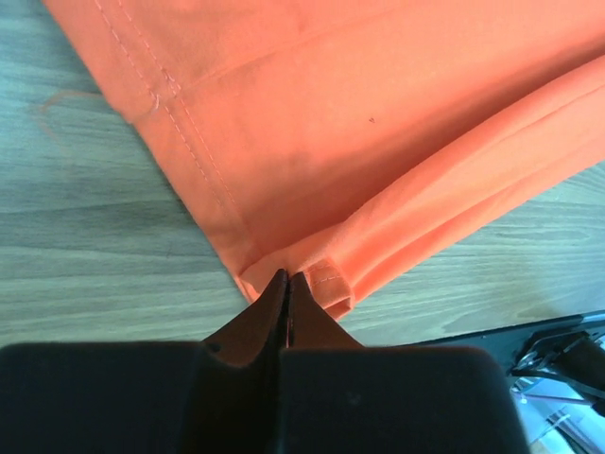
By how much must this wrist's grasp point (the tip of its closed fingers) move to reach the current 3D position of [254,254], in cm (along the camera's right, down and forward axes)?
(-1.8, -0.7, 3.0)

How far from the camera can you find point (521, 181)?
0.224 metres

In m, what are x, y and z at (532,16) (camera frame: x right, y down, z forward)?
(0.103, -0.097, 0.165)

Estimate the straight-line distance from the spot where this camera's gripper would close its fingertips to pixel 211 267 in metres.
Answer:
0.048

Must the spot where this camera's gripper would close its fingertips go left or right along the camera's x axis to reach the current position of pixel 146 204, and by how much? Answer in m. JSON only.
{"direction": "left", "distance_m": 0.056}

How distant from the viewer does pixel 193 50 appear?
0.386 feet

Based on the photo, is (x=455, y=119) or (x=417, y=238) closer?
(x=455, y=119)

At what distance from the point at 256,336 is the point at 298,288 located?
39 millimetres

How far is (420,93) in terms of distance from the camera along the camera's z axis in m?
0.165

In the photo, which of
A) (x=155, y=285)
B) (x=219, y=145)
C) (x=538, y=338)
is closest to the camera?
(x=219, y=145)

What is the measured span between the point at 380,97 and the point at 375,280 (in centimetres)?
10.2

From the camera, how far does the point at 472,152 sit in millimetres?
185

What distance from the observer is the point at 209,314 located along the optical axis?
19.5cm

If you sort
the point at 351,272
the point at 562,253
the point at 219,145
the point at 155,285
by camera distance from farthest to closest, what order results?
the point at 562,253, the point at 351,272, the point at 155,285, the point at 219,145

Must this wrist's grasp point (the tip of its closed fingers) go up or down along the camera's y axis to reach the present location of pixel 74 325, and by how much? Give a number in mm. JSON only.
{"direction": "down", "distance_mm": 24}

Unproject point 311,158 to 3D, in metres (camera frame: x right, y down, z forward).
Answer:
(0.003, -0.032, 0.162)

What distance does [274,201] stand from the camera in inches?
6.59

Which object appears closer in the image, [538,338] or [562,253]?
[562,253]

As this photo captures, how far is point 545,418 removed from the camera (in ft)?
2.414

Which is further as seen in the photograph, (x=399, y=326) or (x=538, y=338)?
(x=538, y=338)

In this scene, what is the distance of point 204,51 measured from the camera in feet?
0.393

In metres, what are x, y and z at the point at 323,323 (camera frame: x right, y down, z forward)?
(0.005, 0.023, 0.091)

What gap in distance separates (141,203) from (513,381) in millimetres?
520

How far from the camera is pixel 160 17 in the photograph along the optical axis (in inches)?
4.30

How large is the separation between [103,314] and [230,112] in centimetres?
10.9

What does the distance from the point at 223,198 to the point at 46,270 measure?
0.246 ft
